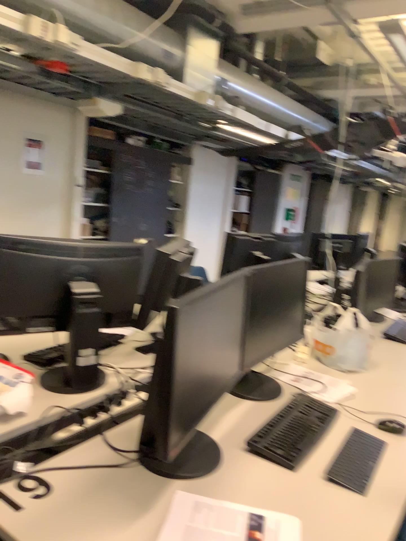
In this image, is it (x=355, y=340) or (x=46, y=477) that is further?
(x=355, y=340)

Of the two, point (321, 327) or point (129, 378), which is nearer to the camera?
point (129, 378)

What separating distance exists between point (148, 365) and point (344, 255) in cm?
295

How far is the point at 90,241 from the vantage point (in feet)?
5.67

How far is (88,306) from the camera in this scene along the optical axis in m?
1.61

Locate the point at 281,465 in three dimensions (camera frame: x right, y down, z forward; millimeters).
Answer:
(219, 556, 1275)

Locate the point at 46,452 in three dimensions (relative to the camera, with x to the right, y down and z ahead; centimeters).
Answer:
(-46, 53, 131)

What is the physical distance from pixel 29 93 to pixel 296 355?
360 centimetres

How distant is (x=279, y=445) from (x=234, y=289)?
489mm

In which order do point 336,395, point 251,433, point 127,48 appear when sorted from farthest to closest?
point 127,48, point 336,395, point 251,433

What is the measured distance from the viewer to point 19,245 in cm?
155

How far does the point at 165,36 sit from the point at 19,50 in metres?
1.18

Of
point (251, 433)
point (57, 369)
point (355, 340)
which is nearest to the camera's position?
point (251, 433)

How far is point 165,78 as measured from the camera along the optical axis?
3053 mm

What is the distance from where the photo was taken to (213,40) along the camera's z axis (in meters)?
3.61

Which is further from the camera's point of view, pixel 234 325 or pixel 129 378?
pixel 129 378

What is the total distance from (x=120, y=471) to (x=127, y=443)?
5.8 inches

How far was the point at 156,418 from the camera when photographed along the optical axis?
1055mm

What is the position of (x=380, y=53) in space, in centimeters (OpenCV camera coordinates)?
(148, -181, 377)

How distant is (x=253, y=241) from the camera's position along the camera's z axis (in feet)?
9.86

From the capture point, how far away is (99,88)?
3297 mm

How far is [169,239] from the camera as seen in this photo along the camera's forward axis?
210 centimetres

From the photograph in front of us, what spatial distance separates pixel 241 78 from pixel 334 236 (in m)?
1.68
